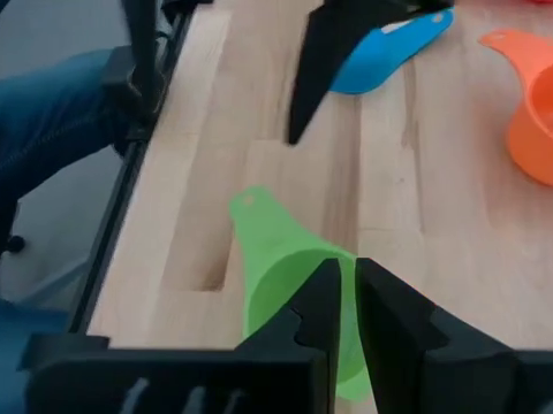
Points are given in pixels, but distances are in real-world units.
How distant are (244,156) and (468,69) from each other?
0.685 feet

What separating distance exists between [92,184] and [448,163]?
123.3 cm

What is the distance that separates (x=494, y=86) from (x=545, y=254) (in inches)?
5.91

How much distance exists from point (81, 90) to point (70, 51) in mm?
1367

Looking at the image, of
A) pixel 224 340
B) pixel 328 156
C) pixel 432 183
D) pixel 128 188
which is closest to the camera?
pixel 224 340

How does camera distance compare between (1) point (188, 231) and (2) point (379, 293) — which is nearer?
(2) point (379, 293)

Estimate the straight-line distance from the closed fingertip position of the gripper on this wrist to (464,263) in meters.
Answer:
0.170

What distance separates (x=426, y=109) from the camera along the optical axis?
0.302m

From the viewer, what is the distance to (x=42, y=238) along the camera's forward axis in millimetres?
1204

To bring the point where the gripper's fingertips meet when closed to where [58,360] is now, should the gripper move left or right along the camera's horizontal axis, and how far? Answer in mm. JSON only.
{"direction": "left", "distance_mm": 41}

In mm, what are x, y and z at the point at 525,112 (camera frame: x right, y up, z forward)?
(163, 62, 230)

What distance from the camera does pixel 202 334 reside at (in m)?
0.251

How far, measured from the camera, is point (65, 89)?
0.620 meters

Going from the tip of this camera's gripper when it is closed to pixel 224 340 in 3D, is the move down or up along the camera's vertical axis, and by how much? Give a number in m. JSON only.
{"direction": "down", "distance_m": 0.068}

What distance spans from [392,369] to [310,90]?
0.422 ft

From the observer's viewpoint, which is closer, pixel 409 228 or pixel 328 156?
pixel 409 228

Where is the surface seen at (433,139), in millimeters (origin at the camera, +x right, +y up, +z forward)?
(125, 53, 287)

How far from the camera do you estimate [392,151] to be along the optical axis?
289 millimetres

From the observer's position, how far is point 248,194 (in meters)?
0.286

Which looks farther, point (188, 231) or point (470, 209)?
point (188, 231)

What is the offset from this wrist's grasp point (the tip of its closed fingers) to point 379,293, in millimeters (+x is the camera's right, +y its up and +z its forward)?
(2, 1, -30)

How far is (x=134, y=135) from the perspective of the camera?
1.119ft

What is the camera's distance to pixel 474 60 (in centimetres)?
31.7

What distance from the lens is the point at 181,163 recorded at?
319mm

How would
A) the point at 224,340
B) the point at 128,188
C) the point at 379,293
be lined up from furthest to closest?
the point at 128,188
the point at 224,340
the point at 379,293

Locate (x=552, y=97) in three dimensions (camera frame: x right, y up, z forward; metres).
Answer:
(0.206, 0.083, 0.262)

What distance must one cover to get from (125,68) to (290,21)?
6.71 inches
